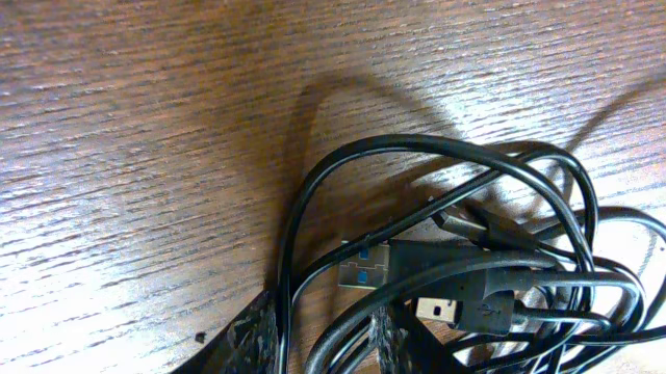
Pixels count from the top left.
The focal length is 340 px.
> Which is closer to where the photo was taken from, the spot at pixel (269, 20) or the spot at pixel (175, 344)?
Should be the spot at pixel (269, 20).
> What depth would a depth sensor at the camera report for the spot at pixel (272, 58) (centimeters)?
It's roughly 6.6cm from the lens.
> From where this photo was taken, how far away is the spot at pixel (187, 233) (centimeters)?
7.8cm, roughly.
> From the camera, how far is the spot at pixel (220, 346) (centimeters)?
Close to 6.3cm.
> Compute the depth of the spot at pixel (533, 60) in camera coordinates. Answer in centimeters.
The spot at pixel (533, 60) sits about 8.3cm away.
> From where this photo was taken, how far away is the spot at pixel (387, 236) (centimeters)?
About 9.2cm.
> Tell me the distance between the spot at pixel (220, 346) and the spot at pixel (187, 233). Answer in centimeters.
approx 2.8cm
